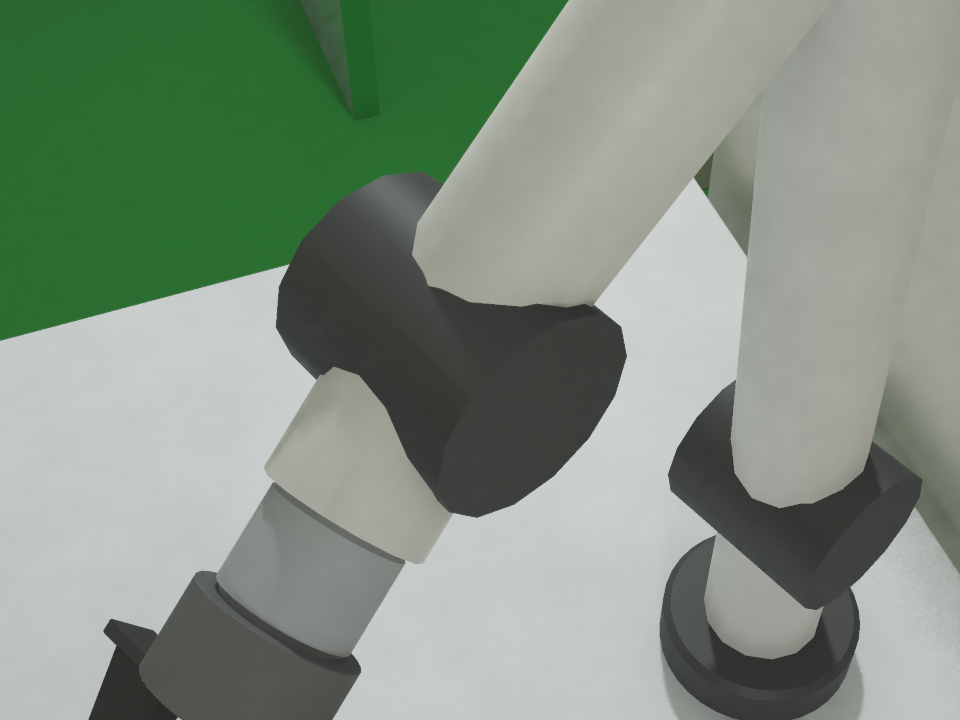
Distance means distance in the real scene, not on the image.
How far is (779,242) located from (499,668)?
0.371 m

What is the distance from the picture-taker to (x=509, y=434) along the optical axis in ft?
1.491

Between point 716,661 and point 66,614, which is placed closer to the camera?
point 716,661

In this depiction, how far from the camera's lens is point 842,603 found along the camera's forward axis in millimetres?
780

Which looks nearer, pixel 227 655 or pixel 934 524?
pixel 227 655

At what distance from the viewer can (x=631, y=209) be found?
1.387 ft

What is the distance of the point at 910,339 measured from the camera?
878 mm

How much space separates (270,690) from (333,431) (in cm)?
8.5

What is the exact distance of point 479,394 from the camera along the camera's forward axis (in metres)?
0.427

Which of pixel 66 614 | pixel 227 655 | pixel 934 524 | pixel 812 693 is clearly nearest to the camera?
pixel 227 655

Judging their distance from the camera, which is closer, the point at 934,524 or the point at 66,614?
the point at 66,614

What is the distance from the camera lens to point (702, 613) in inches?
30.62

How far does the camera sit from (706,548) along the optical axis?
80.5cm

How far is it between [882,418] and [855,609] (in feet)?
0.665

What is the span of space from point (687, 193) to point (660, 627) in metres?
0.375

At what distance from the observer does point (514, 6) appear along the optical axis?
2.615 m

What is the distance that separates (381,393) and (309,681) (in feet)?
0.316

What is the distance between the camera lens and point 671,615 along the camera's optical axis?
2.552ft

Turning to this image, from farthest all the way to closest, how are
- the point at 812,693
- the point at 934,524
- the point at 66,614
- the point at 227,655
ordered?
the point at 934,524
the point at 66,614
the point at 812,693
the point at 227,655

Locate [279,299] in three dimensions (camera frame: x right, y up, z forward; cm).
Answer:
(-6.9, 2.1, 47.9)

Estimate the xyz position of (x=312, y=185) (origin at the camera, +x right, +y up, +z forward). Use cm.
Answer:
(-27.7, 28.9, 231.2)

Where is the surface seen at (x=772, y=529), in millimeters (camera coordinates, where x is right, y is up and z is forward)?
(136, -79, 651)

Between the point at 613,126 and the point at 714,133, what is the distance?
3.2cm
